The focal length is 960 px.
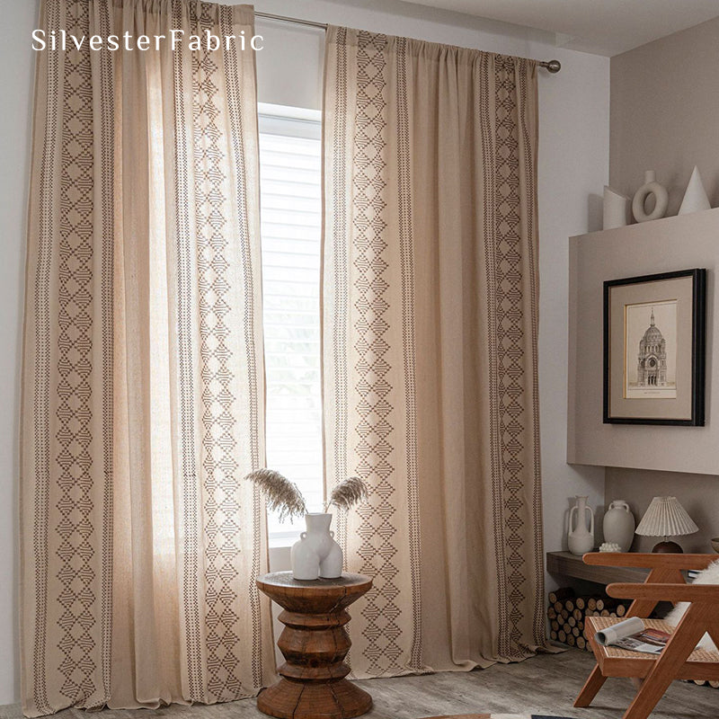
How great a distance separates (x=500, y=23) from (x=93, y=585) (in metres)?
2.87

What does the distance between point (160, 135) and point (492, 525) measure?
202 centimetres

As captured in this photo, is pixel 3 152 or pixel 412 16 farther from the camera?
pixel 412 16

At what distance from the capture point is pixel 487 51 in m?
4.16

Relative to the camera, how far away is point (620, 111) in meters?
4.43

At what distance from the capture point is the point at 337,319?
12.2 ft

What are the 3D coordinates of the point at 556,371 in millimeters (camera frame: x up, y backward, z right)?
(-55, -4332, 895)

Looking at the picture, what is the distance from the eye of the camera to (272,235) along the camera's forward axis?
3.80 metres

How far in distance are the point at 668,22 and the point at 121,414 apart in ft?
9.03

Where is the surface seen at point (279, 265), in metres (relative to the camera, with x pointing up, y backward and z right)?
(0.37, -3.80, -0.32)

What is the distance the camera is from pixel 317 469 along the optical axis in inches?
152

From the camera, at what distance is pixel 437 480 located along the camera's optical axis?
3881 mm

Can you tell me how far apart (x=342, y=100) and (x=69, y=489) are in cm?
179

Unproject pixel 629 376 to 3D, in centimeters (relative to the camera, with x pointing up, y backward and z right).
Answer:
(-7, -402, 114)

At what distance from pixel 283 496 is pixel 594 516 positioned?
178 centimetres

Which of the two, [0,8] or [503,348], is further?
[503,348]

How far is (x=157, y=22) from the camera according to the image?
11.2ft

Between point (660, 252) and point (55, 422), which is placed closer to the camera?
point (55, 422)

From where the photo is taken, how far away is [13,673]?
127 inches

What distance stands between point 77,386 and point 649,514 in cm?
229

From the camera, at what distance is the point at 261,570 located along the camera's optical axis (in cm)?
350
